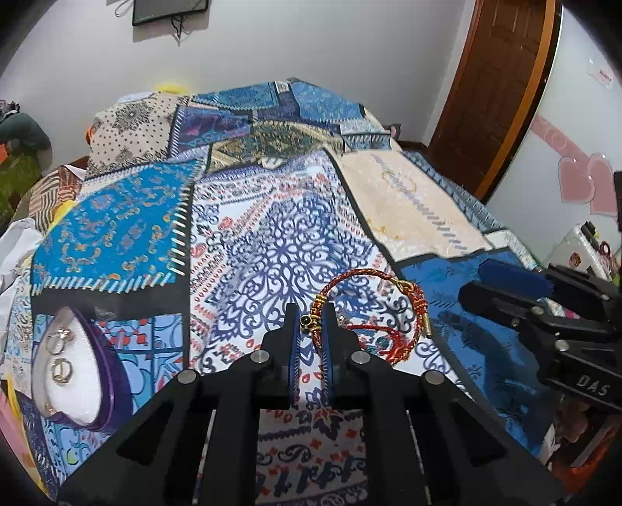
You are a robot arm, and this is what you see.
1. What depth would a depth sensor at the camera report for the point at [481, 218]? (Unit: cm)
27.4 cm
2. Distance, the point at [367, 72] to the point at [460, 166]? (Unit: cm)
102.3 cm
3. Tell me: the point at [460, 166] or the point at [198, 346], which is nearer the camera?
the point at [198, 346]
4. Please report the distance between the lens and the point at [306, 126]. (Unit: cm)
44.5 cm
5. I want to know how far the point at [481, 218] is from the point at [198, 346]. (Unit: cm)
36.3 cm
